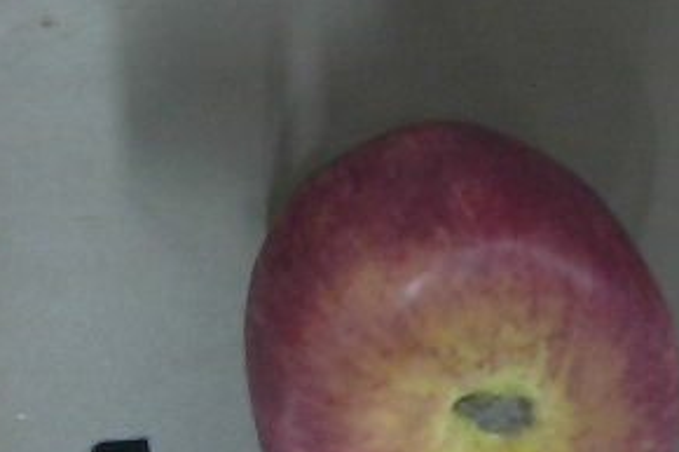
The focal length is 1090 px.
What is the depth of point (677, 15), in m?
0.217
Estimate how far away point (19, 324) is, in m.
0.220
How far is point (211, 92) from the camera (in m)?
0.212
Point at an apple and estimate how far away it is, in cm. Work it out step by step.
Pixel: (462, 359)
Opposite edges: (251, 404), (670, 315)
Size in pixels = √((670 − 251)² + (404 − 315)²) = 428 px
Actual size ≈ 6.9 cm
Distance = focal length × actual size ÷ size in pixels = 1090 × 6.9 ÷ 428 = 17.6 cm
